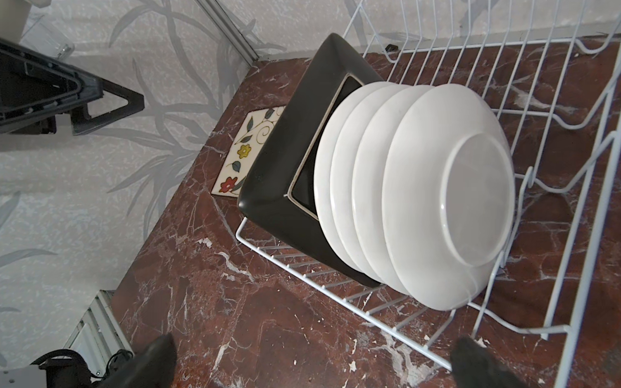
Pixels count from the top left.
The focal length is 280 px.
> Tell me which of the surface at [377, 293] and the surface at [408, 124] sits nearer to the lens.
The surface at [408, 124] sits closer.
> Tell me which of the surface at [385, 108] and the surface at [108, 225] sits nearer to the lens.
The surface at [385, 108] sits closer.
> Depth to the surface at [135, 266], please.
Around 67.8 cm.
